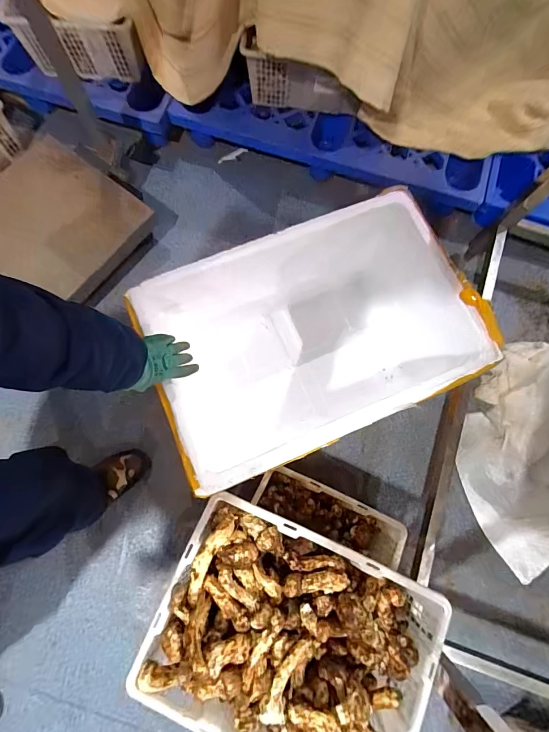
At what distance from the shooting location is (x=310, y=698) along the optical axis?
0.588 m

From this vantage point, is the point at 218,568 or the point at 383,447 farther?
the point at 383,447

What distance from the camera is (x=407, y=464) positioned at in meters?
0.960

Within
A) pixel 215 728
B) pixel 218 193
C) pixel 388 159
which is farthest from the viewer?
pixel 218 193

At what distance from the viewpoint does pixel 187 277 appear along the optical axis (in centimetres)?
70.2

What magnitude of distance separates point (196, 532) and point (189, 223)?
2.893ft

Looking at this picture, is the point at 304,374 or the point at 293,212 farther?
the point at 293,212

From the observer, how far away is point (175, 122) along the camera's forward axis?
103.7 cm

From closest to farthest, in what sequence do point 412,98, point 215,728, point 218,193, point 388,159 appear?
point 215,728
point 412,98
point 388,159
point 218,193

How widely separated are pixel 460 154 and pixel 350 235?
0.559 m

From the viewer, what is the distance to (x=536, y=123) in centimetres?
97.0

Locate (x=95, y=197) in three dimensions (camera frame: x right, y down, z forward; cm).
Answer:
(-49.2, -46.4, 96.0)

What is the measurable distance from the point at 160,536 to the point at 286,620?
42.8 centimetres

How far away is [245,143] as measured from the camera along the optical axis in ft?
3.526

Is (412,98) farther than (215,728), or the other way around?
(412,98)

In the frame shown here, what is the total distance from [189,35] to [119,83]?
0.256m

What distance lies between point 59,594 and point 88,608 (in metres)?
0.081

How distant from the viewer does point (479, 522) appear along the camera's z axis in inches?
36.35

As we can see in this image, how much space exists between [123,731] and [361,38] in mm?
1553

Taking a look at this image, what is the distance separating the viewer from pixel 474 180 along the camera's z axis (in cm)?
102.8

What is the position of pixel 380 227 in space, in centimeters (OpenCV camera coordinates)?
(22.5, -29.5, 74.0)

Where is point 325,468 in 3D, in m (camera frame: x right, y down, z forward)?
(0.133, 0.269, 0.914)

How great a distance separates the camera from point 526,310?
1.045 m
